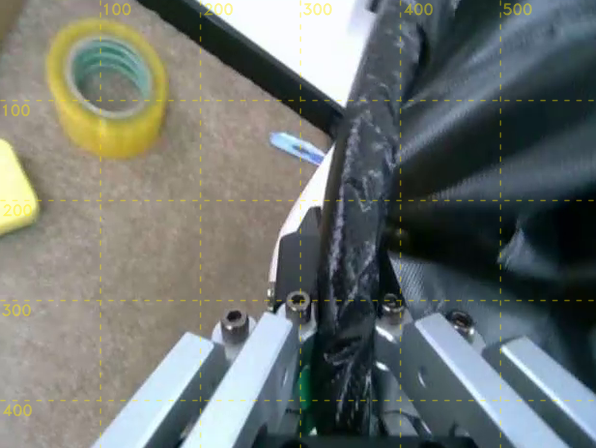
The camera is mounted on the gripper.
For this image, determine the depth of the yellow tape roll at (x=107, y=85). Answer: approx. 15.4 inches
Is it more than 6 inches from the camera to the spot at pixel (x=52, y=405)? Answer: yes
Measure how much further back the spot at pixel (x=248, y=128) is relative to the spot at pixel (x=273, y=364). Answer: approx. 16.1 inches
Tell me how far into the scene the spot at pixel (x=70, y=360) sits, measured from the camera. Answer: approx. 12.1 inches
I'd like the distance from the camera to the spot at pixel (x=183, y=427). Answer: approx. 2.7 inches
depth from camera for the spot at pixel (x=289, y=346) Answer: approx. 3.2 inches
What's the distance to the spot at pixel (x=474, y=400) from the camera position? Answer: approx. 2.5 inches
